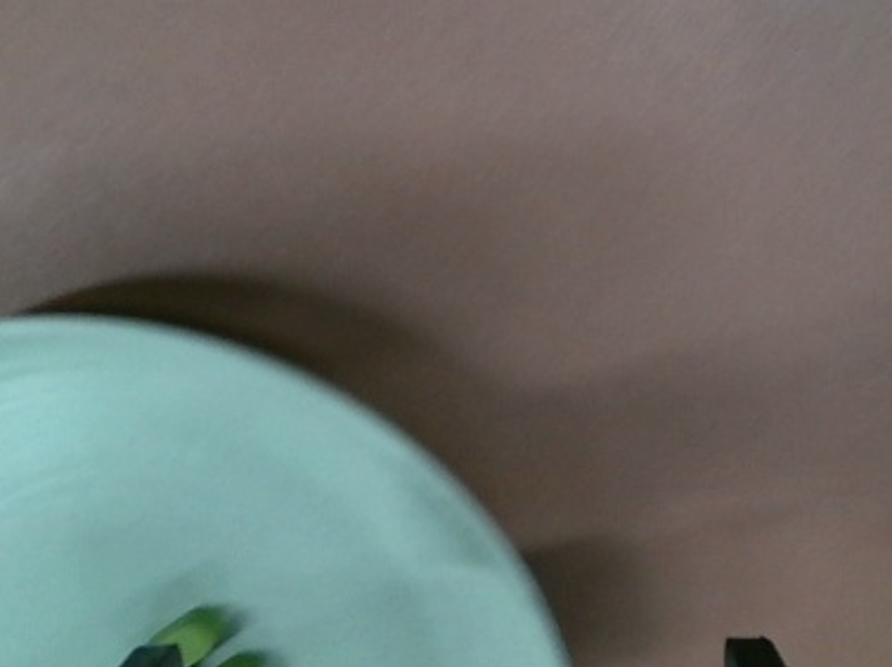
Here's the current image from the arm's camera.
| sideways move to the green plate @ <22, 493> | left 9.7 cm |
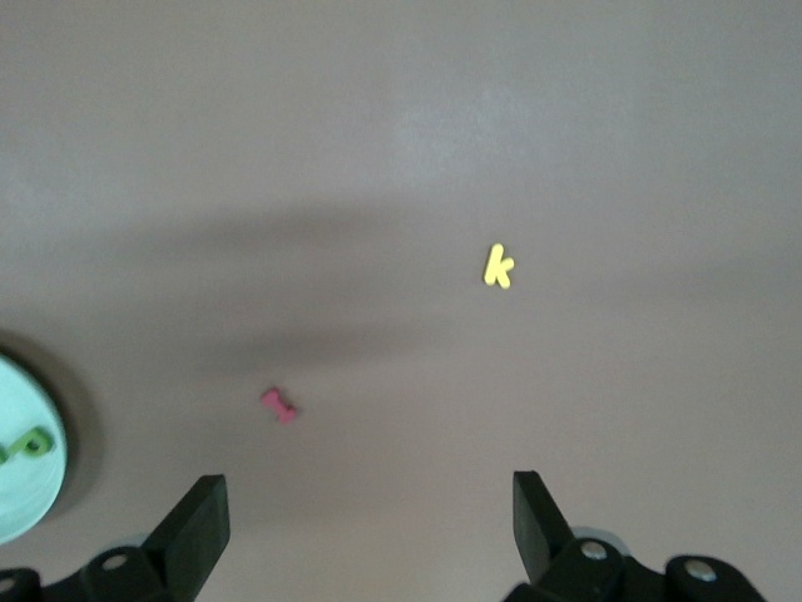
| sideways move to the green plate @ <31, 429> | left 31.4 cm |
